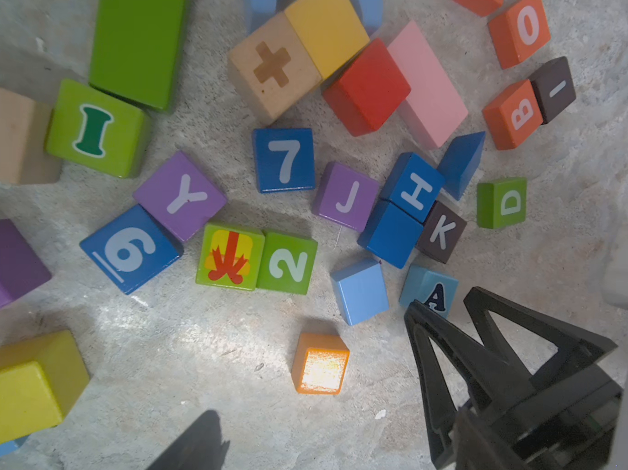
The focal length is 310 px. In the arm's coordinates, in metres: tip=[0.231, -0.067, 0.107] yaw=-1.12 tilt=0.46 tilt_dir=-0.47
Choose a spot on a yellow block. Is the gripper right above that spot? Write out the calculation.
Yellow block: pixel (15, 395)
Going straight down, the gripper lands at: (281, 303)
Error right in the picture ≈ -0.112 m
Error up in the picture ≈ -0.011 m
Picture right, in the arm's axes = (cos(yaw), sin(yaw)) = (cos(-1.12), sin(-1.12)) = (0.436, -0.900)
Picture up, in the arm's axes = (-sin(yaw), cos(yaw)) = (0.900, 0.436)
Move = error right · picture right + error up · picture up = -0.112 · (0.436, -0.900) + (-0.011) · (0.900, 0.436) = (-0.059, 0.096) m
Goal = tip + move = (0.231, -0.067) + (-0.059, 0.096) = (0.172, 0.029) m
Length of the move = √((-0.059)² + 0.096²) = 0.113 m
Lined up (within 0.02 m)? 0.113 ≥ 0.02, so no
